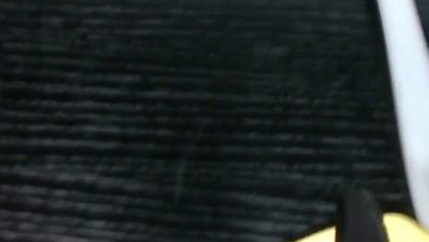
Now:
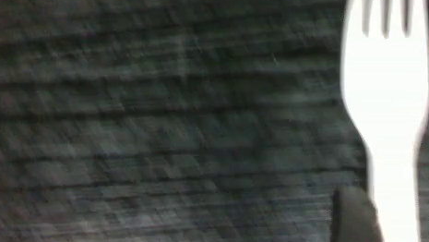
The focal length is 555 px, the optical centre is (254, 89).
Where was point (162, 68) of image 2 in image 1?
[162, 185]
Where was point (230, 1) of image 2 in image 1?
[225, 141]
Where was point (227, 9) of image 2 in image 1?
[222, 147]
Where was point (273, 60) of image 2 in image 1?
[251, 192]
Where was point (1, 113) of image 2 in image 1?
[22, 201]
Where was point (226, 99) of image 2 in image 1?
[209, 217]
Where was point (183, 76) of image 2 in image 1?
[178, 193]
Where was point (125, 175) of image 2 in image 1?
out of view
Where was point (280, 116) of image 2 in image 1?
[249, 238]
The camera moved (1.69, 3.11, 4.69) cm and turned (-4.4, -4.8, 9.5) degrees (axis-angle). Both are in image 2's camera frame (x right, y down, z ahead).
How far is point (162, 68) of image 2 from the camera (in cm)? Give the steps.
Match in image 1: (162, 185)
Lens distortion: small
With the camera's turn undone = (162, 185) rotated by (4.4, 4.8, -9.5) degrees = (223, 151)
Disparity in y = 151 - 68 = 83 px
Pixels from centre = 151 - 89 = 62 px
Depth = (focal length × move down - pixels from centre × move ahead) / disparity = (555 × 3.11 - 62 × 4.69) / 83 = (1726.05 - 290.78) / 83 = 1435.27 / 83 = 17.3 cm
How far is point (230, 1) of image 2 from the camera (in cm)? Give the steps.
Match in image 1: (225, 141)
Lens distortion: small
With the camera's turn undone = (225, 141) rotated by (4.4, 4.8, -9.5) degrees = (277, 99)
Disparity in y = 99 - 1 = 98 px
Pixels from centre = 99 - 89 = 10 px
Depth = (focal length × move down - pixels from centre × move ahead) / disparity = (555 × 3.11 - 10 × 4.69) / 98 = (1726.05 - 46.9) / 98 = 1679.15 / 98 = 17.1 cm
